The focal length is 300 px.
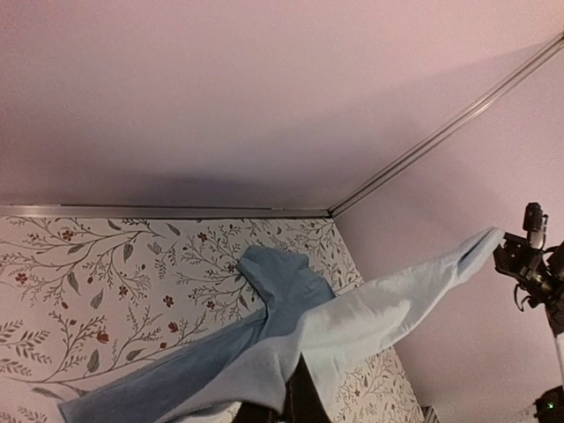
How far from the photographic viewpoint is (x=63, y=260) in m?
0.321

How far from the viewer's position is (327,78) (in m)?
0.388

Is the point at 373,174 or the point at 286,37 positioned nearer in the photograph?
the point at 286,37

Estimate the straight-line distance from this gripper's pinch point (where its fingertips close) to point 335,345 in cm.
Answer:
10.0

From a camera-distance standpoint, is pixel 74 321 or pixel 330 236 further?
pixel 330 236

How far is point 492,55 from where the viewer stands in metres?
0.478

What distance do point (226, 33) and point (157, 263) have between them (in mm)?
334

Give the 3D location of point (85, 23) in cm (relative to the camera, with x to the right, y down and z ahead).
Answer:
(-16.1, -15.4, 18.2)

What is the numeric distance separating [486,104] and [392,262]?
0.538 meters

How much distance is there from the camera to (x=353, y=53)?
358mm

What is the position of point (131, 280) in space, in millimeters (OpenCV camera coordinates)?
(-208, 103, 381)

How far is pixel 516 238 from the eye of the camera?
16.26 inches

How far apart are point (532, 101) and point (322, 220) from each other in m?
0.712

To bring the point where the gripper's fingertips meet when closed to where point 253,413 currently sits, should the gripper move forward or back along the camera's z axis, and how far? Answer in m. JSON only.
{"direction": "back", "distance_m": 0.036}

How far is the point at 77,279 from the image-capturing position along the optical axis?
322 mm

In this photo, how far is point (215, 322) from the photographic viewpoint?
0.441 metres

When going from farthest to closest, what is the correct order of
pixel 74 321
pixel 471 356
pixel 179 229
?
pixel 471 356 → pixel 179 229 → pixel 74 321

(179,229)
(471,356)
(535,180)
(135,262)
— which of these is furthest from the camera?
(471,356)

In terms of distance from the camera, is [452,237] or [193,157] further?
[452,237]

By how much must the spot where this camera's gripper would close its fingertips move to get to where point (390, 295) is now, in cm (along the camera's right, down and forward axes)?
(8.3, 1.4, 11.4)

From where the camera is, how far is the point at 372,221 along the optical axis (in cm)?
89.5

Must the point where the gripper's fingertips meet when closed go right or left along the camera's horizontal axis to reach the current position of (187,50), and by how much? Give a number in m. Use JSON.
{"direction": "left", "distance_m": 0.092}

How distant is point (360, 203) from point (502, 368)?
685 mm

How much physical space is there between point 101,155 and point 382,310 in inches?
13.87

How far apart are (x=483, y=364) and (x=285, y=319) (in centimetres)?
63.3

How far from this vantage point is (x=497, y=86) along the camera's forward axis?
625 mm

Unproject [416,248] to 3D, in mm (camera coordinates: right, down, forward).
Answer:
(396, 117, 803)
